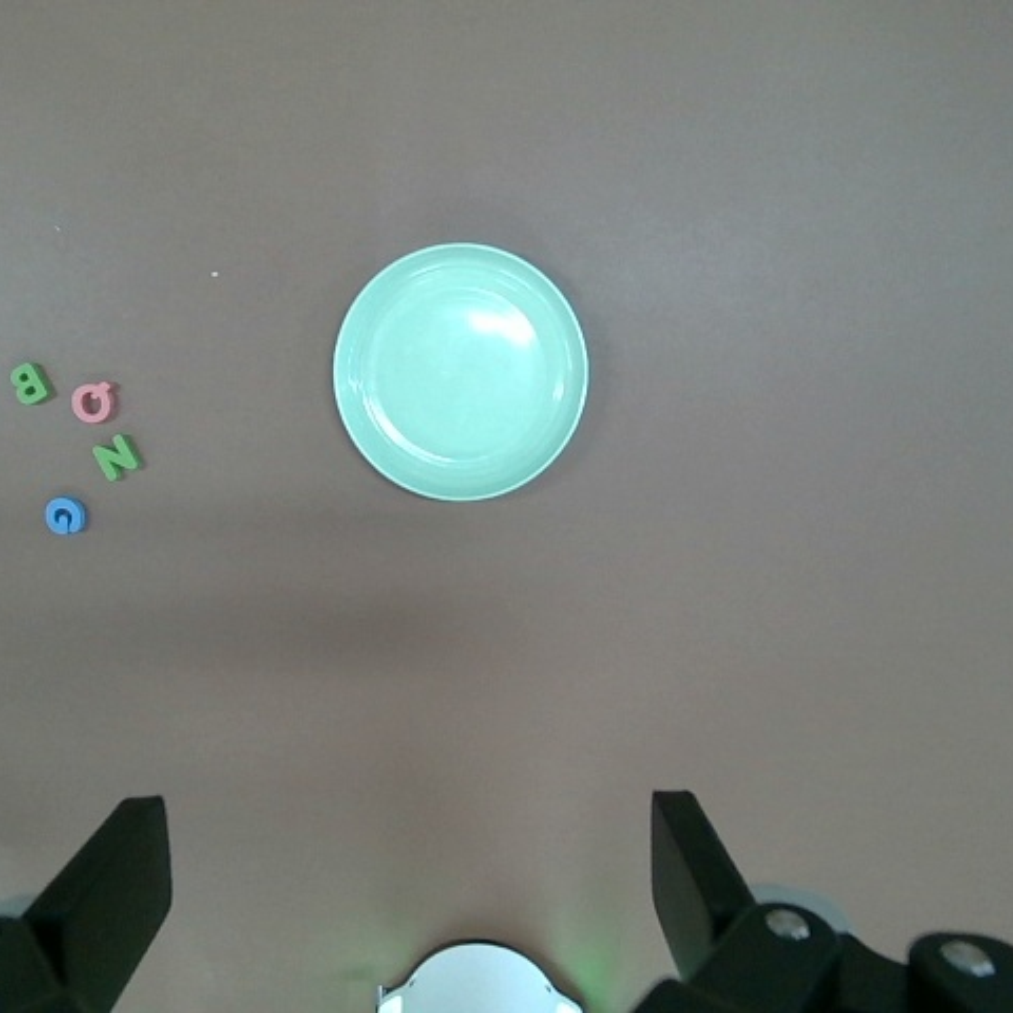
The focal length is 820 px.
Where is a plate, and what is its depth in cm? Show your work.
Pixel: (463, 349)
Edge pixels: (461, 245), (461, 499)
Span in pixels = 499 - 245 = 254 px
Physical span ≈ 19.6 cm
Distance = focal length · physical span / span in pixels = 820 · 19.6 / 254 = 63.3 cm
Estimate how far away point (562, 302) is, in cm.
62.3
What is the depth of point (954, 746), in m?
0.686
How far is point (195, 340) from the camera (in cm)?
66.5
